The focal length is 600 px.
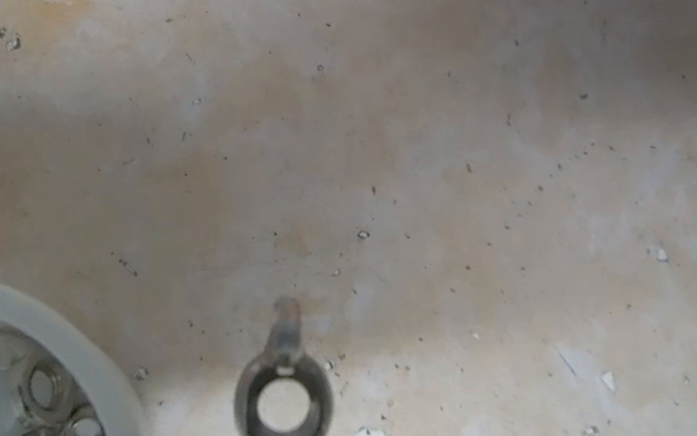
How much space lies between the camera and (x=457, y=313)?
19.7cm

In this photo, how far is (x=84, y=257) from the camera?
0.604ft

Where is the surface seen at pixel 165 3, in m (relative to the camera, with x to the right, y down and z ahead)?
(-0.065, -0.071, 0.198)

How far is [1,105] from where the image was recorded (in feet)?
0.611

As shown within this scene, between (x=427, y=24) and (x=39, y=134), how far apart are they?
13.7 cm

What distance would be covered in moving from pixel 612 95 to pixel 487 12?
0.169 ft

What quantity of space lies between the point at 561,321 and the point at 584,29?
0.097 m

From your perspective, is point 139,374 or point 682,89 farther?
point 682,89

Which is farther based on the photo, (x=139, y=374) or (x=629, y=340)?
(x=629, y=340)

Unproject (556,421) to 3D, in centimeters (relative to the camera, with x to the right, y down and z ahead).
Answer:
(6.3, 5.8, 19.7)

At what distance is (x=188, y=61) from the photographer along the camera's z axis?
0.644 ft

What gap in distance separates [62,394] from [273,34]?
12.7cm

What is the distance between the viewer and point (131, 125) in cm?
19.1

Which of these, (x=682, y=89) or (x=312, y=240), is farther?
(x=682, y=89)

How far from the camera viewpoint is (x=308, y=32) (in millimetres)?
203

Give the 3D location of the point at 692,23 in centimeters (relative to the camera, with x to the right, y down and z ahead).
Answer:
(12.4, -6.8, 22.3)

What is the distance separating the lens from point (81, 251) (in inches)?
7.25

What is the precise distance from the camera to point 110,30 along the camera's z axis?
194mm

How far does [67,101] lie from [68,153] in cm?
1.7

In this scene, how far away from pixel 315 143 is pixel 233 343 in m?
0.066

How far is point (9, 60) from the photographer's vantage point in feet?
0.618
